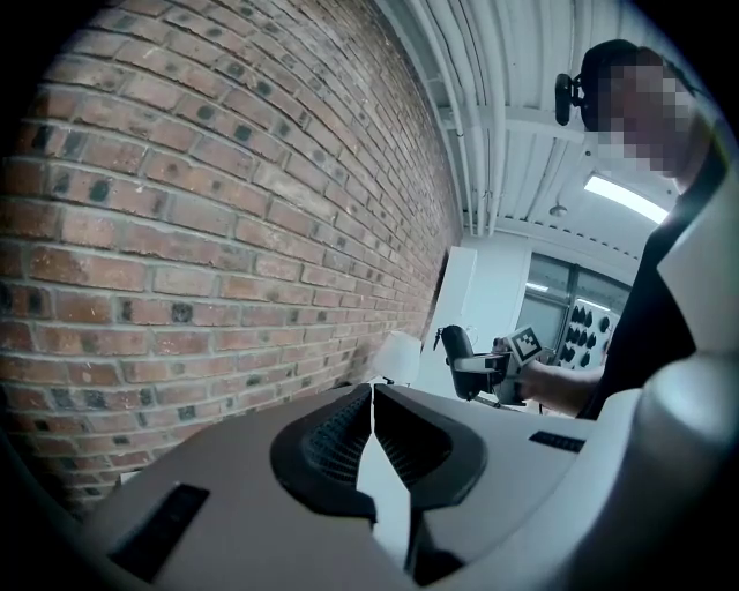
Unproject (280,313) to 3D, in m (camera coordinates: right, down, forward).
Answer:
(-0.226, 0.046, 0.409)

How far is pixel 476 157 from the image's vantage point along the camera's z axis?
3.536ft

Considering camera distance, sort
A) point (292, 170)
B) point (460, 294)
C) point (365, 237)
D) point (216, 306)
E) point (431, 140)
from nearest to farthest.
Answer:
1. point (216, 306)
2. point (292, 170)
3. point (365, 237)
4. point (431, 140)
5. point (460, 294)

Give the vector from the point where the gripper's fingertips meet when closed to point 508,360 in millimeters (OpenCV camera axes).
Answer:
(259, 73, 161)

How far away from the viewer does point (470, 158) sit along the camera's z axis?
120.7cm

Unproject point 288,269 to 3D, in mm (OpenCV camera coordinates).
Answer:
(-200, -62, 400)

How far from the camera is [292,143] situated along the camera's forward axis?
30.3 cm

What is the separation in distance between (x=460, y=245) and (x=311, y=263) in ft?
9.45

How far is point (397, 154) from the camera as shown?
0.64 metres

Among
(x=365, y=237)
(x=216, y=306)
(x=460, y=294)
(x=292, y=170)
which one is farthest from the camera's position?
(x=460, y=294)

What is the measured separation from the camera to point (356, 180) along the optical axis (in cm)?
49.9

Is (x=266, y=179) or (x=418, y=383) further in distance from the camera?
(x=418, y=383)

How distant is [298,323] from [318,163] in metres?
0.43

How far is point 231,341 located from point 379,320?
2.170 feet

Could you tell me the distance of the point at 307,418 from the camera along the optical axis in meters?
0.07

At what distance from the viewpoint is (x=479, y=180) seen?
1.33 metres

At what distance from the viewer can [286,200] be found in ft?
1.13

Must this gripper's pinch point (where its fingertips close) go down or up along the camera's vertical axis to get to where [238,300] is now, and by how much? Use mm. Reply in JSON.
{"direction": "up", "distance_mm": 41}

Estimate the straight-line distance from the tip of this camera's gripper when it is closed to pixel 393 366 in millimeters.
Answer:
626

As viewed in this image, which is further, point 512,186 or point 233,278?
point 512,186

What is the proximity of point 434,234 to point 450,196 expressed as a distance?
2.096 feet

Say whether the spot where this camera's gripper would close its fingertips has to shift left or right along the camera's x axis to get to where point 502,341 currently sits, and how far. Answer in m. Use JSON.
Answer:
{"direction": "right", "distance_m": 0.277}

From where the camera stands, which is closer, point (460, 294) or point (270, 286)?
point (270, 286)

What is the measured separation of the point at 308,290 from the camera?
18.45 inches

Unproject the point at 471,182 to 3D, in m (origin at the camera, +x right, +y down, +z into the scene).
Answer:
(1.099, -1.214, 1.531)

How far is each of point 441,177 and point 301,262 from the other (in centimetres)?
138.5

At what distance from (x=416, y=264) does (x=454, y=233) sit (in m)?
1.38
